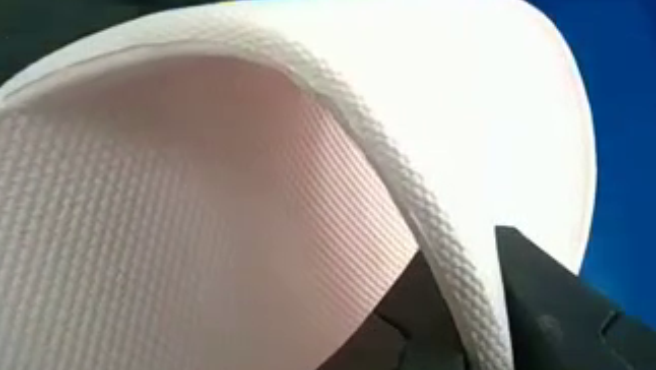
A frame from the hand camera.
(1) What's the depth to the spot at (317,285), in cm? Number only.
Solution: 13.7
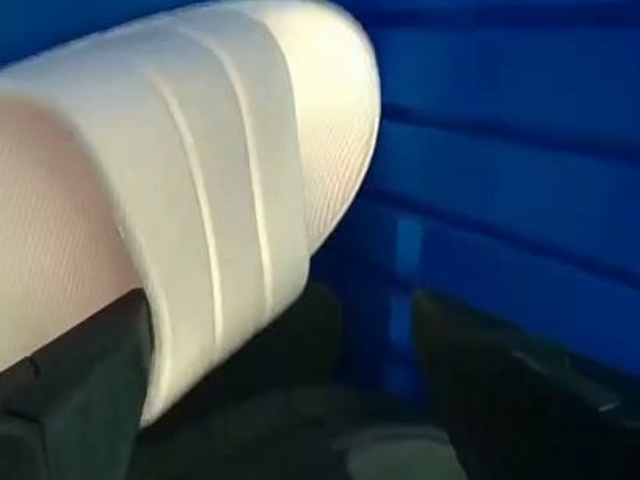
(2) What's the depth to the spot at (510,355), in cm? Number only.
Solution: 8.1
